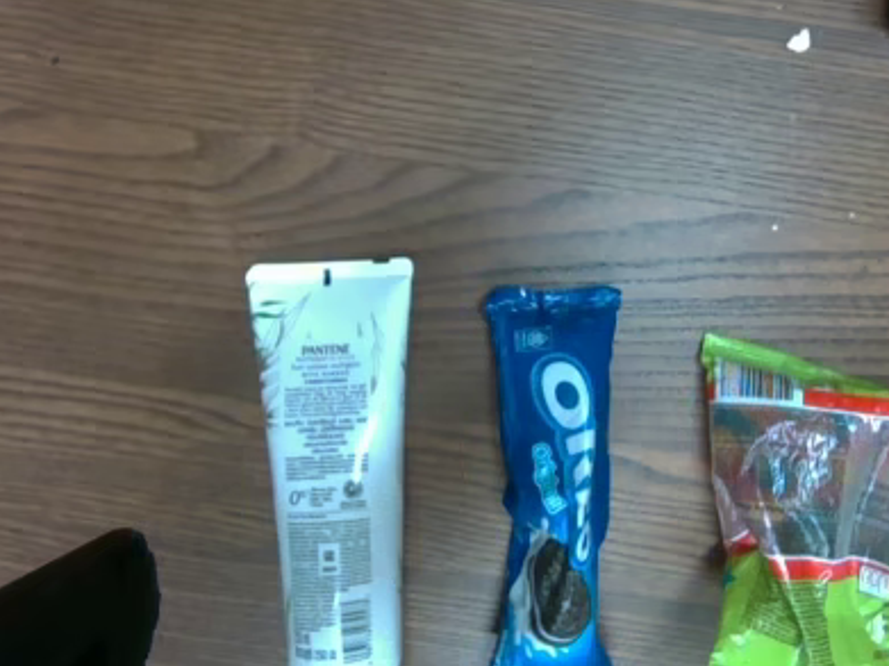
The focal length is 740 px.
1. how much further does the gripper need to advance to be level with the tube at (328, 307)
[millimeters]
For the fingertips to be even with the tube at (328, 307), the arm must advance 236 mm.
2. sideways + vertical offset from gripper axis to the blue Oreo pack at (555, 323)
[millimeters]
The sideways and vertical offset from the gripper's axis to the blue Oreo pack at (555, 323) is 10 mm right and 77 mm down.
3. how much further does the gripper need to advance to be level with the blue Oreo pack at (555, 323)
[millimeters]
For the fingertips to be even with the blue Oreo pack at (555, 323), the arm must advance 224 mm.
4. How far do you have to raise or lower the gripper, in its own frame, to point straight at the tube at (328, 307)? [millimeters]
For the arm to point straight at the tube at (328, 307), its up/down shift in gripper coordinates is 75 mm down.
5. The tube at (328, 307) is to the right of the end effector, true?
nope
